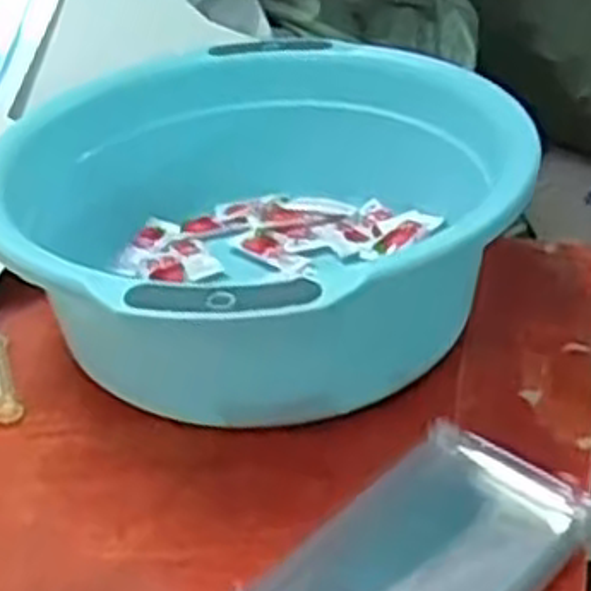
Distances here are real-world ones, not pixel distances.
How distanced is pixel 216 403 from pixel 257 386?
0.099 ft

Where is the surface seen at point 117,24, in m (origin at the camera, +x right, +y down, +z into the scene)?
(-0.130, -0.197, 0.752)

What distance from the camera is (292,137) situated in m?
0.724

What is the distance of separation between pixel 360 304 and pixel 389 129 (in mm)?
251

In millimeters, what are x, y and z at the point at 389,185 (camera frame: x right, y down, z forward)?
(66, -77, 741)

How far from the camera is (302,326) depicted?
18.00 inches

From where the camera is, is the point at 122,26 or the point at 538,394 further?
the point at 122,26

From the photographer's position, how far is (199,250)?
68.1 cm

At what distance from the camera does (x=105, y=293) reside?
0.472 meters

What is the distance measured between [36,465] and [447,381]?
213 mm

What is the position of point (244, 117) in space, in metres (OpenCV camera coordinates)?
(-0.034, -0.119, 0.703)

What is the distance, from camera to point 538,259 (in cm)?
65.3

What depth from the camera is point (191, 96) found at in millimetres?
679

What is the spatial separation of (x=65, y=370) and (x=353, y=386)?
0.532ft

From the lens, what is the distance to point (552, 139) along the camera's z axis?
127.2cm

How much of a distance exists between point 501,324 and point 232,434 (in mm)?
168

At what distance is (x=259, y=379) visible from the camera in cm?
50.5

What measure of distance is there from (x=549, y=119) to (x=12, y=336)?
81.5 cm

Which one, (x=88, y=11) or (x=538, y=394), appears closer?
(x=538, y=394)

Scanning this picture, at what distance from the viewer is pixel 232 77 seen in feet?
2.203
